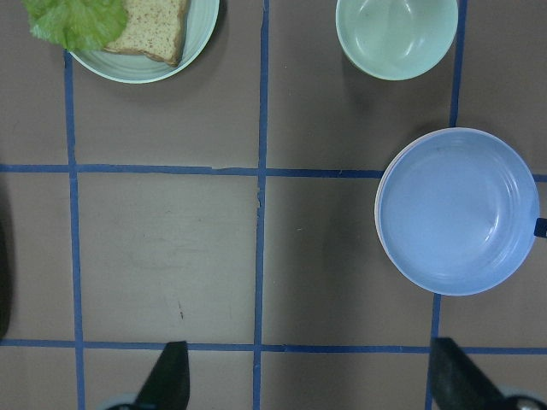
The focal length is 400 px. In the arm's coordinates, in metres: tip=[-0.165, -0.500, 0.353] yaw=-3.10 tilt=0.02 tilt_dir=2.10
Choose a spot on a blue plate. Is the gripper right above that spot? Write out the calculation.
Blue plate: pixel (456, 209)
Going straight down, the gripper lands at: (282, 216)
Offset right in the picture ~ 0.226 m
Offset up in the picture ~ 0.008 m
Picture right, in the arm's axes = (cos(yaw), sin(yaw)) = (cos(-3.10), sin(-3.10)) = (-0.999, -0.042)
Picture up, in the arm's axes = (-sin(yaw), cos(yaw)) = (0.042, -0.999)
Move = offset right * picture right + offset up * picture up = 0.226 * (-0.999, -0.042) + 0.008 * (0.042, -0.999) = (-0.225, -0.017) m
Goal = tip + move = (-0.165, -0.500) + (-0.225, -0.017) = (-0.390, -0.517) m
Length of the move = sqrt((-0.225)**2 + (-0.017)**2) = 0.226 m
Lined up (within 0.02 m)? 0.226 >= 0.02, so no
